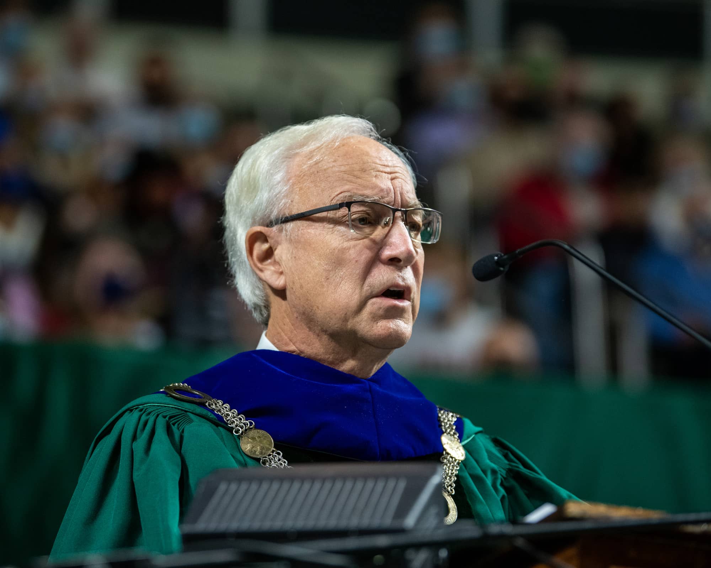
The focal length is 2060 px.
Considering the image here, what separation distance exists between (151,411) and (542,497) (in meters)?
1.34

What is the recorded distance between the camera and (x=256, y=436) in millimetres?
5578

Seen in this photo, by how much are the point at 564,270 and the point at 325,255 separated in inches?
325

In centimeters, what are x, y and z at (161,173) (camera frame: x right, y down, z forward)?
(-133, -76, 1417)

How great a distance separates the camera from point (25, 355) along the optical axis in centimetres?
1094

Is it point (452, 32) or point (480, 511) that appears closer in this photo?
point (480, 511)

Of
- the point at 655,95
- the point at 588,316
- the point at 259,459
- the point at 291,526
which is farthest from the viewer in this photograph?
the point at 655,95

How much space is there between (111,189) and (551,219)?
322cm

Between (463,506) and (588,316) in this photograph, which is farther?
(588,316)

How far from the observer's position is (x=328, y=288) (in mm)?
5898

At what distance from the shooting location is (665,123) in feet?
66.0

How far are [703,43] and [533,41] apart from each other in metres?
4.08

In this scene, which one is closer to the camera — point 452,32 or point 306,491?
point 306,491

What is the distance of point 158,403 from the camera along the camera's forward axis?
221 inches

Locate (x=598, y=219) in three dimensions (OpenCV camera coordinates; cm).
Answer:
(193, -51, 1637)

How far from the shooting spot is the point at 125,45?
18.6 metres

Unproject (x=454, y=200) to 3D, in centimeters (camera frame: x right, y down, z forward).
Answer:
(72, -61, 1499)

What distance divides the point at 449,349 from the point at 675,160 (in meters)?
4.50

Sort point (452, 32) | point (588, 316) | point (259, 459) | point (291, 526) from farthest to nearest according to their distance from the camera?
1. point (452, 32)
2. point (588, 316)
3. point (259, 459)
4. point (291, 526)

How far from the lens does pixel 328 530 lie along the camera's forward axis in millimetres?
3486

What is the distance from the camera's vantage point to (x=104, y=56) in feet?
58.6

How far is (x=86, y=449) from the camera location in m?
10.9

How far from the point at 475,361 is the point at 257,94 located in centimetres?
576
